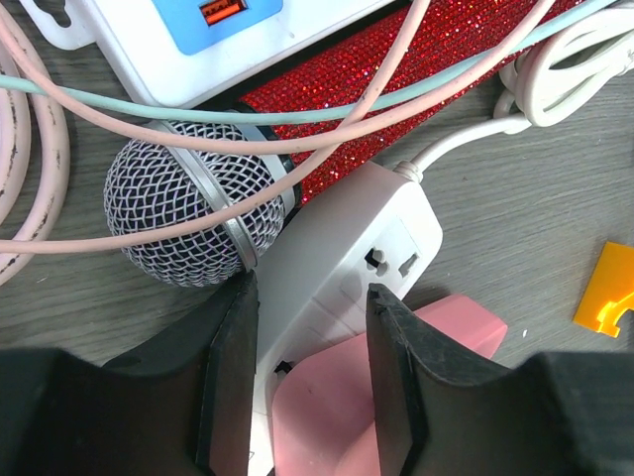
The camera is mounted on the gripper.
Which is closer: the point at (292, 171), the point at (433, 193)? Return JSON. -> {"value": "point at (292, 171)"}
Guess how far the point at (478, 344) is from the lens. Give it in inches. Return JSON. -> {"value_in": 8}
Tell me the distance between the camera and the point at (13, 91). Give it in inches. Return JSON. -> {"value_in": 5}
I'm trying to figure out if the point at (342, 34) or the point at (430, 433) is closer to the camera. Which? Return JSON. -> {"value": "point at (430, 433)"}
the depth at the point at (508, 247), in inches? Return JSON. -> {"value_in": 10}
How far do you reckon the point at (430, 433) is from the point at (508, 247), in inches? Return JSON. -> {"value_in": 8}
